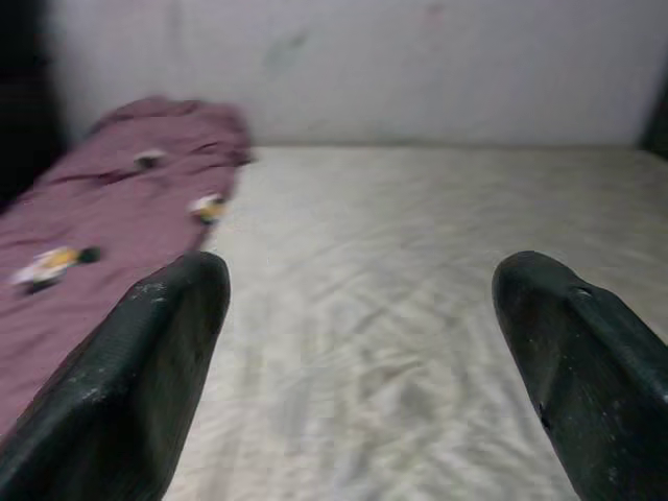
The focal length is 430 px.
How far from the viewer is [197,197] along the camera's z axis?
92.5 cm

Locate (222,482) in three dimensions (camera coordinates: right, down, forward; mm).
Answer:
(-118, 239, 434)

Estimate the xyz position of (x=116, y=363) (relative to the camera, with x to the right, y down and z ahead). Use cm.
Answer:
(-3.1, 1.6, 5.9)

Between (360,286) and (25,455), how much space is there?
2.179ft

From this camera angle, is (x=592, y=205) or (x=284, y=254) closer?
(x=284, y=254)

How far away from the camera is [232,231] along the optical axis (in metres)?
0.86

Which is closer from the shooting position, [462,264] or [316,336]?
[316,336]

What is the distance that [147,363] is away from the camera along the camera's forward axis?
6.2cm

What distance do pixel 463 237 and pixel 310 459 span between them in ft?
1.79

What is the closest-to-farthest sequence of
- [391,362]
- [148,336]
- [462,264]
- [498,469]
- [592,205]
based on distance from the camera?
[148,336], [498,469], [391,362], [462,264], [592,205]

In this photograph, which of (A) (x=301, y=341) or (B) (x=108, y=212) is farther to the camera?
(B) (x=108, y=212)

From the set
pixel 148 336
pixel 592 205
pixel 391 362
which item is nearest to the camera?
pixel 148 336

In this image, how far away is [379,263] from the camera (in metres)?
0.77

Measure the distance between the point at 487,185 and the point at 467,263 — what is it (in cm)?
36.6

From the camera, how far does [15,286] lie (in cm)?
67.8

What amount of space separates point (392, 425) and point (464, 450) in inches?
3.25

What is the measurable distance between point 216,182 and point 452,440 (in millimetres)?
759

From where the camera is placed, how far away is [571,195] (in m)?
1.00

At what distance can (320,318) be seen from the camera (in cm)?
64.1

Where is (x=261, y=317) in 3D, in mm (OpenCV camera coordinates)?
(-115, 100, 643)

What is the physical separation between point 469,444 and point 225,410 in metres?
0.28

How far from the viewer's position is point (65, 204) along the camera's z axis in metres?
0.89

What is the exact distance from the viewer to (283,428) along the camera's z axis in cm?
48.6
